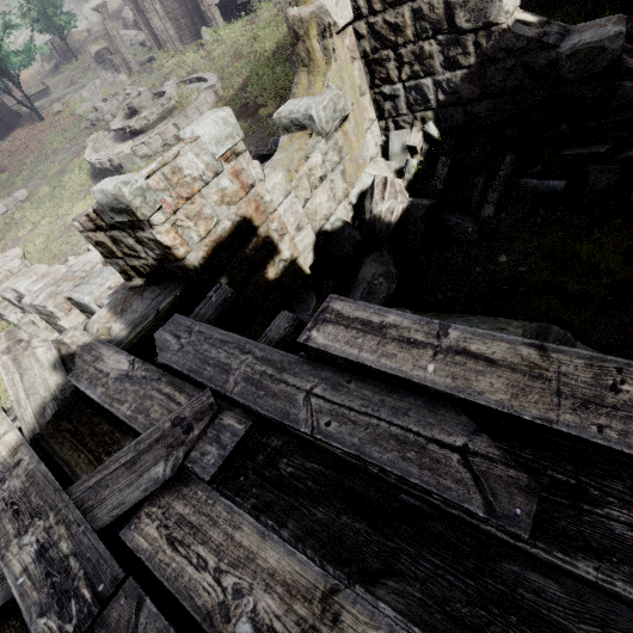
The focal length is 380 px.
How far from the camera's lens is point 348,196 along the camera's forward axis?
19.3ft

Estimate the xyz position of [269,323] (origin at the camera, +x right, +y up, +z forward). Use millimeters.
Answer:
(-517, -68, 4250)

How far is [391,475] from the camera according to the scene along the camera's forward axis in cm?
156

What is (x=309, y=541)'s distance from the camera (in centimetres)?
151

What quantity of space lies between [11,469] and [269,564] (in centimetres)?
190

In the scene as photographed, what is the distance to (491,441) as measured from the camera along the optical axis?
1488mm

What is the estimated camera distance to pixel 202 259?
3.44m

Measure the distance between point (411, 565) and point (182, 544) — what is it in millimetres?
973

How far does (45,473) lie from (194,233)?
2010mm

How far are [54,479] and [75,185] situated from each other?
17304 millimetres

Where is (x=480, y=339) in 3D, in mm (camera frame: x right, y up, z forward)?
(753, -105, 1738)

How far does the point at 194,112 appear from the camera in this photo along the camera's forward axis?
1346 cm

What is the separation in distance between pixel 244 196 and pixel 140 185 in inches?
42.5

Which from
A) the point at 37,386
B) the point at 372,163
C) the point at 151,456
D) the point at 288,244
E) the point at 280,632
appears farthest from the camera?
the point at 372,163

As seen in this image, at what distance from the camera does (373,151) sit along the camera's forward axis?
634 centimetres

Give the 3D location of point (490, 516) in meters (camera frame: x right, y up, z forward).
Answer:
(0.60, -0.68, 1.32)

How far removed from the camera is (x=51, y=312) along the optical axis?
727cm

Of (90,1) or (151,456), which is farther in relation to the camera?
(90,1)

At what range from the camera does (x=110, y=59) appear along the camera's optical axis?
2553cm

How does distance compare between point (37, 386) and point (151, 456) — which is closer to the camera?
point (151, 456)

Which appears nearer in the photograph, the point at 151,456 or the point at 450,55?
the point at 151,456

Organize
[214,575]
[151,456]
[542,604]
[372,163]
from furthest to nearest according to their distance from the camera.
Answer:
[372,163], [151,456], [214,575], [542,604]

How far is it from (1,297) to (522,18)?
507 inches
